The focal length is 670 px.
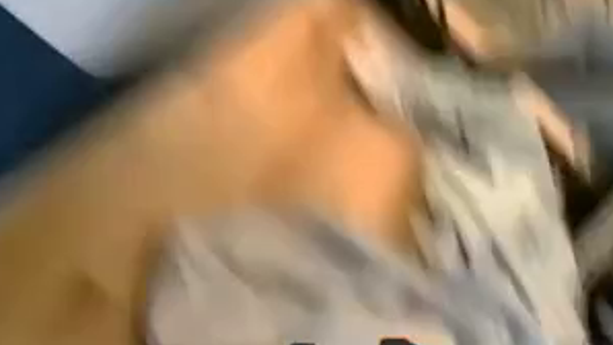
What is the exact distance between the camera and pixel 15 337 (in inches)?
11.80

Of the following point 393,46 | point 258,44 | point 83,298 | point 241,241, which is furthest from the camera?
point 393,46

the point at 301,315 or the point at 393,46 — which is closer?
the point at 301,315

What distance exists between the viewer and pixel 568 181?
2.797 ft

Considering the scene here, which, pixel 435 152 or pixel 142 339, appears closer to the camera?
pixel 142 339

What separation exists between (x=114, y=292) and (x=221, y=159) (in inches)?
5.47

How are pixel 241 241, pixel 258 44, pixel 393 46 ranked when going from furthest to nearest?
pixel 393 46 → pixel 258 44 → pixel 241 241

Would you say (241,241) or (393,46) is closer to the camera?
(241,241)

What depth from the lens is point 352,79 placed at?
24.81 inches

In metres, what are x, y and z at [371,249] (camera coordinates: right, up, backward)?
(0.044, -0.054, -0.460)

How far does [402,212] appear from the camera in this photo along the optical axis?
0.566 meters

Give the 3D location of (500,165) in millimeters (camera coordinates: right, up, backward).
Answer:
(176, 5, -617)

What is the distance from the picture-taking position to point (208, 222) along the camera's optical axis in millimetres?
414

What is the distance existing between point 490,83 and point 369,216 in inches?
13.23

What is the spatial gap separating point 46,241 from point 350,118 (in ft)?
1.047

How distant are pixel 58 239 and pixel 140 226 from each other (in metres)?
0.051

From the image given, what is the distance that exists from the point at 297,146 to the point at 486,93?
26.8 centimetres

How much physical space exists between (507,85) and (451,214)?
320mm

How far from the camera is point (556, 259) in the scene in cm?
55.5

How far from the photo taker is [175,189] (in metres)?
0.415

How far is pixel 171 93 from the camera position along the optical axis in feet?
1.507

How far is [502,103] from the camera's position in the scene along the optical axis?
0.698 m

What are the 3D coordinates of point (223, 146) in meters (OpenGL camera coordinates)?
(-0.058, 0.017, -0.465)
